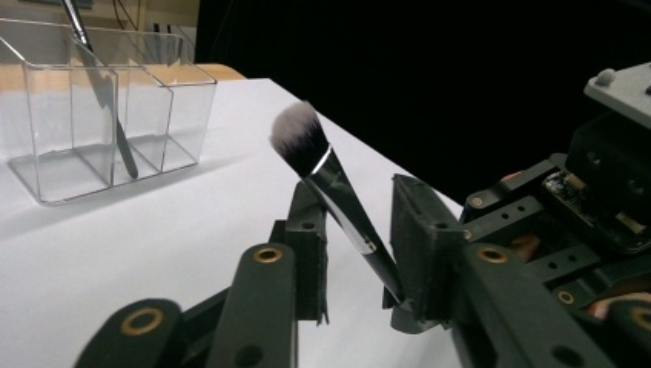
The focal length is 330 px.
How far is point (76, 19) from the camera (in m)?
0.218
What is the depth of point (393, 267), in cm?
9.5
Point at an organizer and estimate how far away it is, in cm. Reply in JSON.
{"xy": [77, 94], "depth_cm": 19.5}
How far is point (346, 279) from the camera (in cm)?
27.5
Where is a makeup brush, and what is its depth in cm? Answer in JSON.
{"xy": [301, 144], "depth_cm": 7.7}
